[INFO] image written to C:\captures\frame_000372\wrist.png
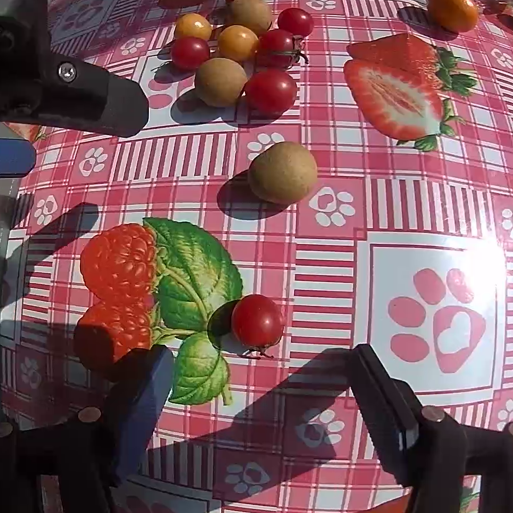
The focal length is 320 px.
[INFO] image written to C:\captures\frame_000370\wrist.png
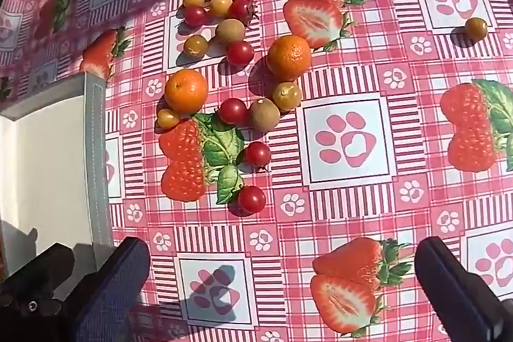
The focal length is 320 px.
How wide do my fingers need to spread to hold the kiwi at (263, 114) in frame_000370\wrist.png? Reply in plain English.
Something like 1.0 inches.
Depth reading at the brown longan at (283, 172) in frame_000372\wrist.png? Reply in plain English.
4.6 inches or so.
